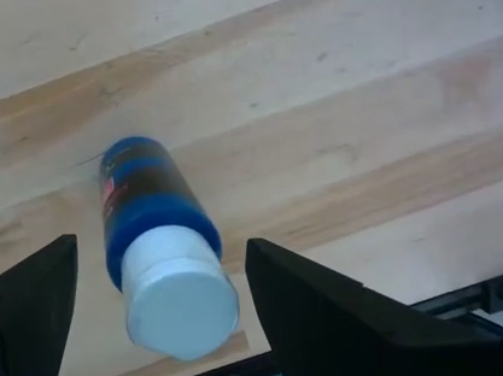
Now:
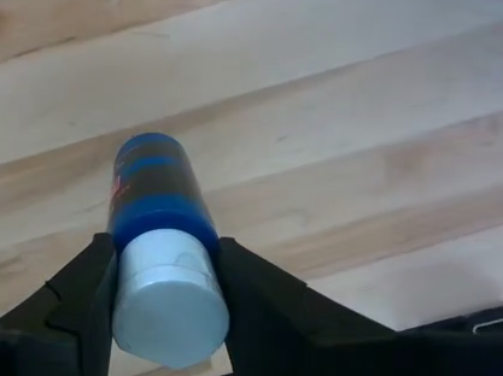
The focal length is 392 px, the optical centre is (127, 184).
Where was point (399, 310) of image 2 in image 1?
[455, 266]
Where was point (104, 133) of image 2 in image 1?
[112, 57]
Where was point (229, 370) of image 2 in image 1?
[267, 348]
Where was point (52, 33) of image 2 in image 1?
out of view
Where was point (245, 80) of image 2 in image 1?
out of view
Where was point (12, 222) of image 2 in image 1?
[7, 177]
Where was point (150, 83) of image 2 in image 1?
out of view
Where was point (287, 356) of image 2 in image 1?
on the gripper
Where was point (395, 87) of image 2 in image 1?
out of view
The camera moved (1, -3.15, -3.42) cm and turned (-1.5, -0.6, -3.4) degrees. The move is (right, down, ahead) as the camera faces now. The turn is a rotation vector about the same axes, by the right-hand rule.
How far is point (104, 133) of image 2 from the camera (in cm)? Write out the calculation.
Match in image 1: (112, 57)
Lens distortion: small
Corrected for the turn = (112, 57) rotated by (1.5, 0.6, 3.4) degrees = (124, 45)
Disparity in y = 45 - 133 = -88 px
Pixels from centre = 45 - 184 = -139 px
Depth = (focal length × move down - pixels from centre × move ahead) / disparity = (392 × (-3.15) - (-139) × (-3.42)) / (-88) = (-1234.8 - 475.38) / (-88) = -1710.18 / (-88) = 19.4 cm
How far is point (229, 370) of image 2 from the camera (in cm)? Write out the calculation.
Match in image 1: (267, 348)
Lens distortion: small
Corrected for the turn = (267, 348) rotated by (1.5, 0.6, 3.4) degrees = (260, 345)
Disparity in x = 260 - 229 = 31 px
Pixels from centre = 260 - 127 = 133 px
Depth = (focal length × move right - pixels from centre × move ahead) / disparity = (392 × 1 - 133 × (-3.42)) / 31 = (392 - (-454.86)) / 31 = 846.86 / 31 = 27.3 cm
